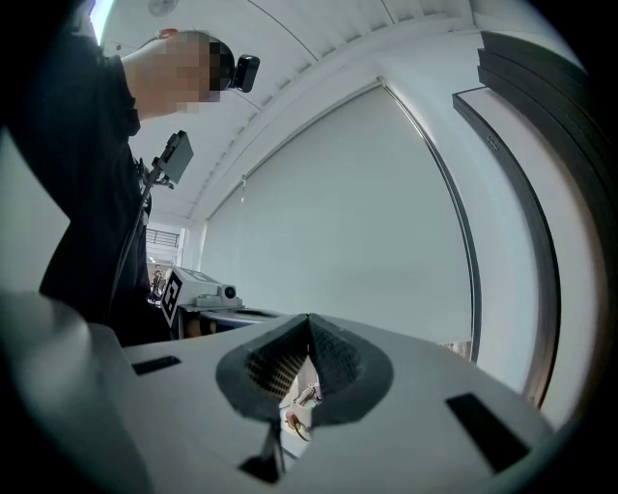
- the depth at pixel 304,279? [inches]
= 35.7
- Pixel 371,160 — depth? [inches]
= 28.7
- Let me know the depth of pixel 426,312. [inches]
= 19.3
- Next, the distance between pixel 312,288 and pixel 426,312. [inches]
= 23.8
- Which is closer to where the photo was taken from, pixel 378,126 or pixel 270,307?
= pixel 378,126
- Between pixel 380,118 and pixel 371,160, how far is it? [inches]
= 13.6
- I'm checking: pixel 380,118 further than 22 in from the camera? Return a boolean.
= true
